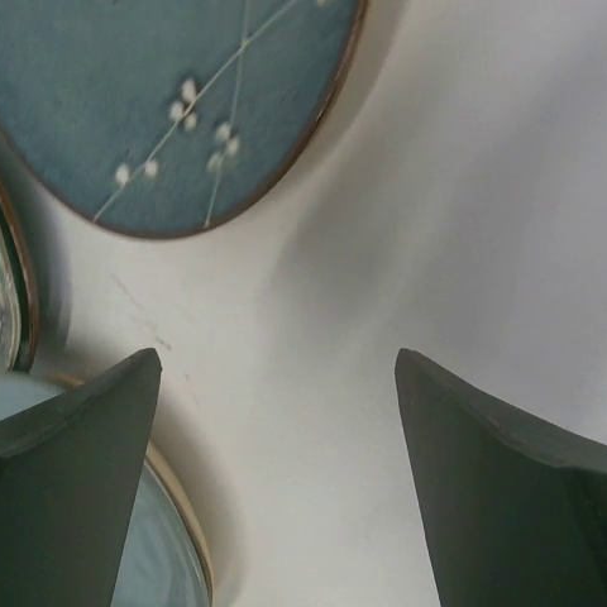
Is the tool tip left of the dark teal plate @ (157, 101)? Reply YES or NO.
NO.

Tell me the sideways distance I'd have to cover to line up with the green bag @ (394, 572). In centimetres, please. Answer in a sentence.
No green bag in view, so I can't say.

